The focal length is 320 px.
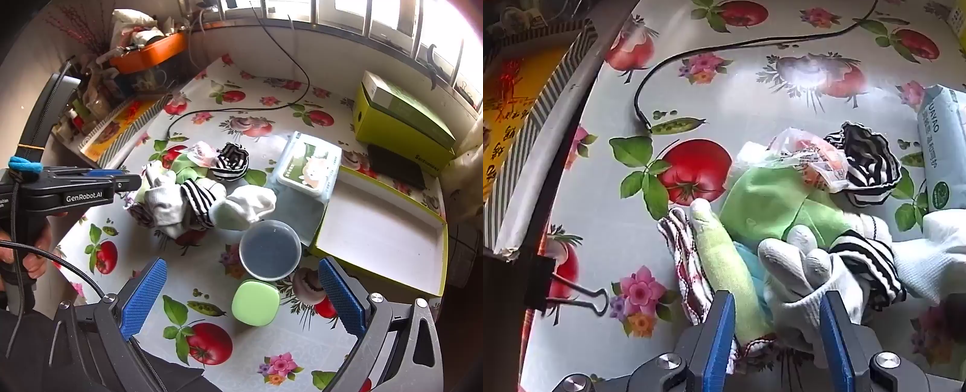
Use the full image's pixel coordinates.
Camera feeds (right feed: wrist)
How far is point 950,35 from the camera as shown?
36.2 cm

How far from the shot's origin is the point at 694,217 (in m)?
0.21

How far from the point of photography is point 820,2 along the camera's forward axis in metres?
0.39

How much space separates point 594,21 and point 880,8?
44.5cm

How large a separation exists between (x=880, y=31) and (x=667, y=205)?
1.182 feet

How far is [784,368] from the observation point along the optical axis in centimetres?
20.7

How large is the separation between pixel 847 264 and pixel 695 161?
0.17 metres

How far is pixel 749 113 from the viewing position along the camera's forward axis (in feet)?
1.00

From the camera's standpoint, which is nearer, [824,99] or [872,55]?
[824,99]

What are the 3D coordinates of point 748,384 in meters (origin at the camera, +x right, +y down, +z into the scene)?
(0.013, 0.138, 0.205)

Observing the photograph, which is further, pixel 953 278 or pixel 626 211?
pixel 626 211

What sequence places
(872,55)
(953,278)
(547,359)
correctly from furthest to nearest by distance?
1. (872,55)
2. (547,359)
3. (953,278)

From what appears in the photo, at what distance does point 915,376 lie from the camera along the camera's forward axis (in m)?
0.06

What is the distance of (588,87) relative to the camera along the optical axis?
376 millimetres

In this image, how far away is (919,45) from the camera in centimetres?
34.7

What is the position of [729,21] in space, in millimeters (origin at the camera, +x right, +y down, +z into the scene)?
(-1, -230, 377)

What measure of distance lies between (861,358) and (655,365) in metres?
0.06

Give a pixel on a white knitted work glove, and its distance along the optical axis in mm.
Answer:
(807,281), 150 mm
